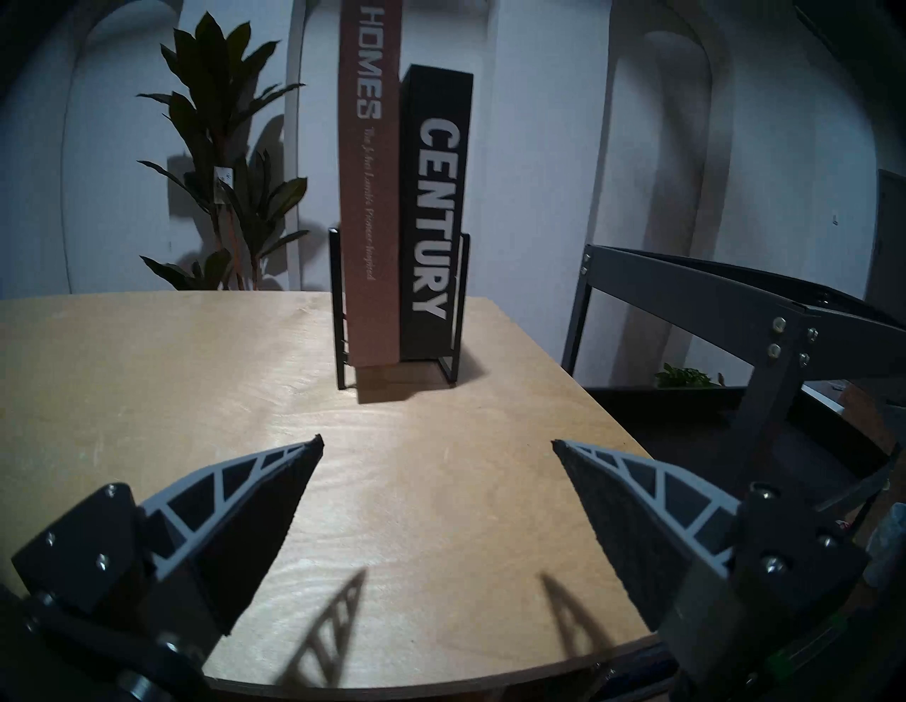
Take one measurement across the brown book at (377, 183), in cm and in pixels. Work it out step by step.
True size ≈ 3.9 cm
Endpoints: (339, 183), (398, 183)
Size in pixels = 398 - 339 = 59 px
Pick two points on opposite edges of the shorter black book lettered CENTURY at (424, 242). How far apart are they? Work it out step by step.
True size ≈ 22.2 cm
Endpoints: (415, 359), (438, 68)
Size in pixels = sqrt((438 - 415)^2 + (359 - 68)^2) = 292 px
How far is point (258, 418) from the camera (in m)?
0.258
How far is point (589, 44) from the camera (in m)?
1.206
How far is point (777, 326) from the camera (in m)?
0.217
